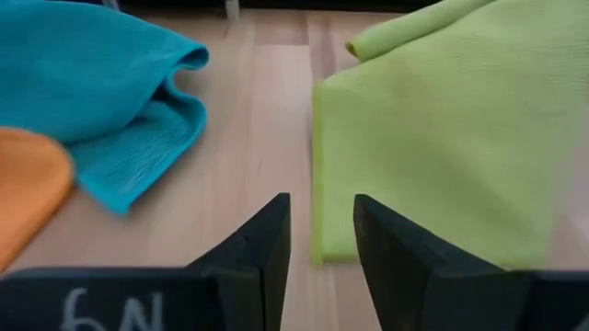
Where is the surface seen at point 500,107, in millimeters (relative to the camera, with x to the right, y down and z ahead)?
(113, -32, 163)

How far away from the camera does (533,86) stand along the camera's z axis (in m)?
0.16

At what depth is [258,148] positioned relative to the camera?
0.19m

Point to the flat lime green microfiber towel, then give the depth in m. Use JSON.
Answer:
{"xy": [442, 129], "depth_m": 0.168}

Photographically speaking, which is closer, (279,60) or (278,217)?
(278,217)

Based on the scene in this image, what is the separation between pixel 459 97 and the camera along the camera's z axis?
16.7 centimetres

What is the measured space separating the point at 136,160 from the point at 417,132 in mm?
165

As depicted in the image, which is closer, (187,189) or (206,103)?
(187,189)

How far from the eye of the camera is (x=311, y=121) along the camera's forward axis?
0.20 meters

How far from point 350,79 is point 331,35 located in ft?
0.33

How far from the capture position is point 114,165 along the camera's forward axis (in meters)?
0.17

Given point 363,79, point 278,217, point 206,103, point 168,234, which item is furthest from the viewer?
point 206,103

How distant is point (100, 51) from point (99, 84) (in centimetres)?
2.2

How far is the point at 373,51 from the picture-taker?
188 millimetres

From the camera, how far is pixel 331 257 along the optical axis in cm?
15.1

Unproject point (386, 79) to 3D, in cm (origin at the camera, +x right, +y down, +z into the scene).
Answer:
(5.6, -5.1, 17.9)

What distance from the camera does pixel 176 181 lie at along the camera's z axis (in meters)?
0.17

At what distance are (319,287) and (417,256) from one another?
8.6 centimetres
